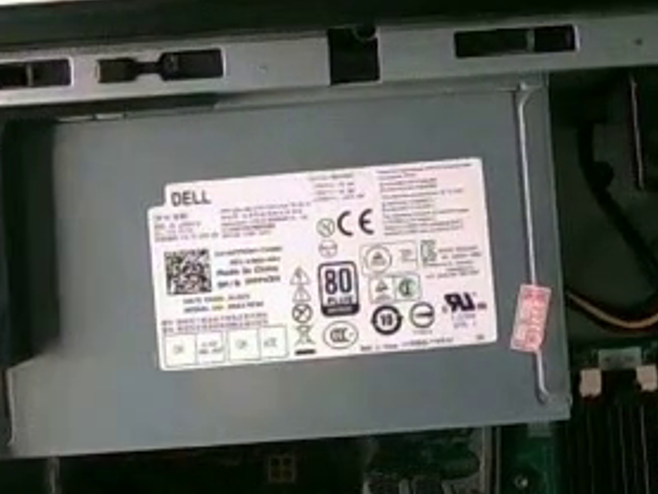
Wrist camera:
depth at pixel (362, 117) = 21.4 cm
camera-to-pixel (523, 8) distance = 20.3 cm
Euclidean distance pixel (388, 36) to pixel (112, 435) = 11.0 cm
